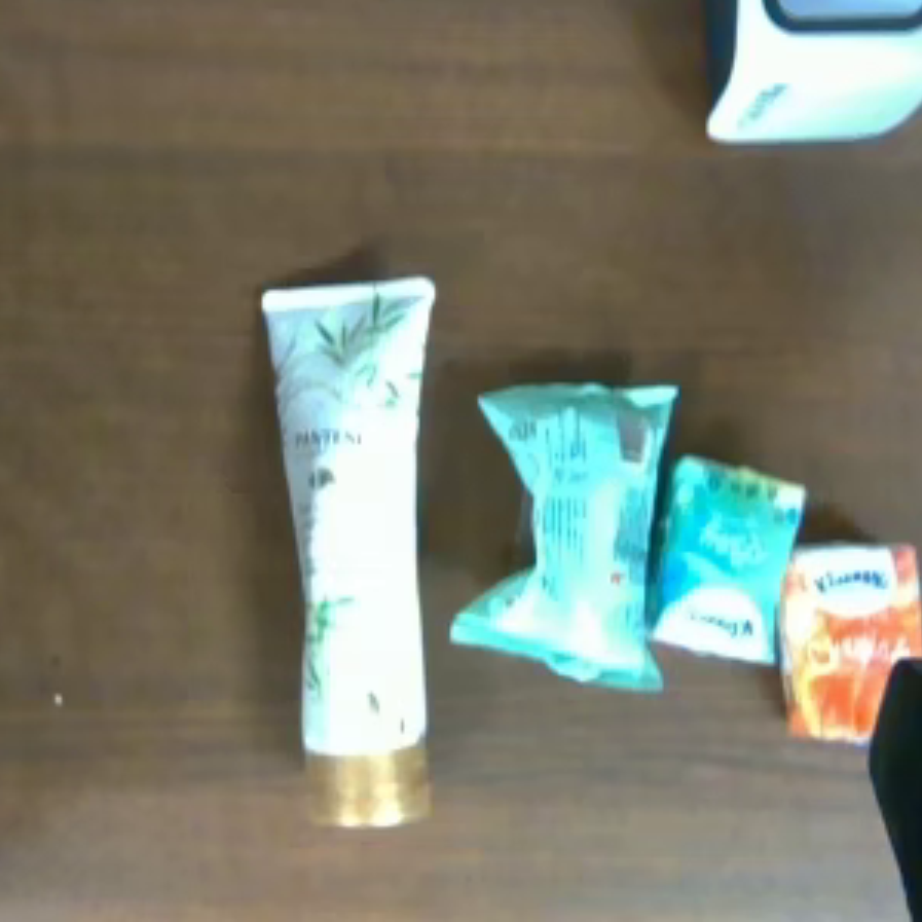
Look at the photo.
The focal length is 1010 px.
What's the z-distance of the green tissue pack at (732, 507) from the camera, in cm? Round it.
approx. 40 centimetres
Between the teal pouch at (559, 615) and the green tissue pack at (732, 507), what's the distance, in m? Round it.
approx. 0.09 metres
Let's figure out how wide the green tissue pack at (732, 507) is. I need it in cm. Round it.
approx. 5 centimetres
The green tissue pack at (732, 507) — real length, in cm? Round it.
approx. 7 centimetres
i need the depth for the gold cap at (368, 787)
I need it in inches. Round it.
approx. 15 inches
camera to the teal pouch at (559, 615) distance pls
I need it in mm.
approx. 384 millimetres
